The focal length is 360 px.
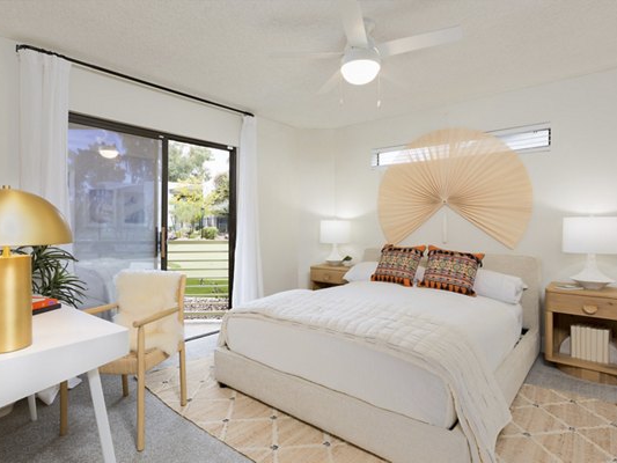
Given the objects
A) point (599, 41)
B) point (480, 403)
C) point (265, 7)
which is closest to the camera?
point (480, 403)

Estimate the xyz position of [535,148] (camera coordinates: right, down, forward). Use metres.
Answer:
(2.18, -0.80, 3.56)

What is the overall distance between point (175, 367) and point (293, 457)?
1582mm

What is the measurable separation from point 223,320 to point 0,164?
6.57 ft

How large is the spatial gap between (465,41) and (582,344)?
8.37ft

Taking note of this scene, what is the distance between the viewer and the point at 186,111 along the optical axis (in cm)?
375

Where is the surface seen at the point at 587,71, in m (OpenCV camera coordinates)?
(2.41, -1.39, 3.21)

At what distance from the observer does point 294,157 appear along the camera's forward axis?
4.97 metres

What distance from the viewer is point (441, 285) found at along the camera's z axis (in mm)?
3294

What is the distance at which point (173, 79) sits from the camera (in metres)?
3.30

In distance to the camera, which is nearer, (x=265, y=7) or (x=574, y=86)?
(x=265, y=7)

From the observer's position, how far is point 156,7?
223 cm

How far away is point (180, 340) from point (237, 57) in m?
2.21

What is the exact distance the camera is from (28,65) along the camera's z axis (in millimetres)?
2611

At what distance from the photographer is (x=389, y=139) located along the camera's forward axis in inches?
176

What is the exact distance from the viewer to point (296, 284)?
4.98 m

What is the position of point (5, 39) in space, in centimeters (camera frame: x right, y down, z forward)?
(-224, -141, 258)

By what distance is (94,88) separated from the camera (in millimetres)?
3045

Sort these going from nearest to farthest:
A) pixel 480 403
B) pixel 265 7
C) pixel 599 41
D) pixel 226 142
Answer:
pixel 480 403 < pixel 265 7 < pixel 599 41 < pixel 226 142

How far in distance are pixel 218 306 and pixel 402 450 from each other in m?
3.14

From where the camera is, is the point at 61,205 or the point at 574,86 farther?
the point at 574,86

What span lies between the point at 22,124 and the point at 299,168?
3127 millimetres

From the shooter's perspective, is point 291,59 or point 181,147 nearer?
point 291,59
